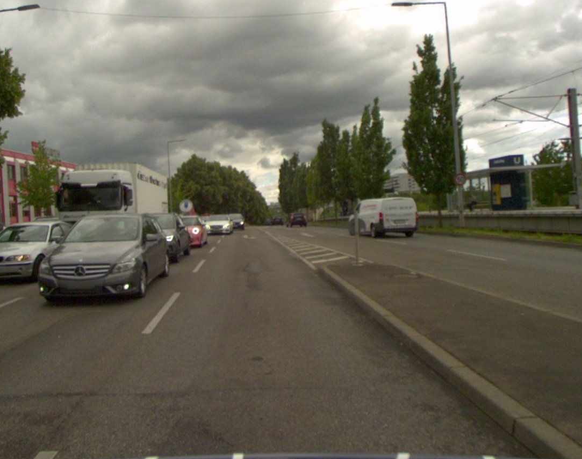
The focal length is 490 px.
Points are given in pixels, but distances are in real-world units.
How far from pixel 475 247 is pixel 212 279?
1000 centimetres

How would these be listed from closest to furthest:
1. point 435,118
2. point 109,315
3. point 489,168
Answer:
1. point 109,315
2. point 435,118
3. point 489,168

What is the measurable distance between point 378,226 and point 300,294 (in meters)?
14.2

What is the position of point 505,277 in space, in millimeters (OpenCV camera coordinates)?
(4467, 995, 10990)

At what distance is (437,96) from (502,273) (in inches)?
666

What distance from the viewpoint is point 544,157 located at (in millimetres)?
49892

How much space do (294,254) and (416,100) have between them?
1500cm

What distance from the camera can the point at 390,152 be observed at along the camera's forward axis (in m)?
38.0

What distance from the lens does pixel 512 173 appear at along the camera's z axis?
3274 centimetres

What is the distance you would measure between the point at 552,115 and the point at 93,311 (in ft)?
86.9

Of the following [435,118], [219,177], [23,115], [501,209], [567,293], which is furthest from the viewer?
[219,177]

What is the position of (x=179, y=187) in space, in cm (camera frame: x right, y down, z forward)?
(-1729, -647, 7328)

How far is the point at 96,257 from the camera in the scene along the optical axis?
8.12m

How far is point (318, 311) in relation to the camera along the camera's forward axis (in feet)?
26.0

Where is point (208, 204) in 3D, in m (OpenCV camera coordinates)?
(-13.11, -3.97, 75.21)

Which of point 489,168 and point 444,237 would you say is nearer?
point 444,237

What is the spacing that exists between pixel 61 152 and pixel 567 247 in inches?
2012

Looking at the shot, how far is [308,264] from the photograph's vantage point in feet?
45.2

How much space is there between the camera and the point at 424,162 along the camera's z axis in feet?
86.5

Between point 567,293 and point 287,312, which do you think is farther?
point 567,293

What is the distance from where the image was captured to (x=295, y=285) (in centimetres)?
1049

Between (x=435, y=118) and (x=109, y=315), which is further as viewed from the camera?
(x=435, y=118)

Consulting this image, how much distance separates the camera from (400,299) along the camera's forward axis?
8079mm
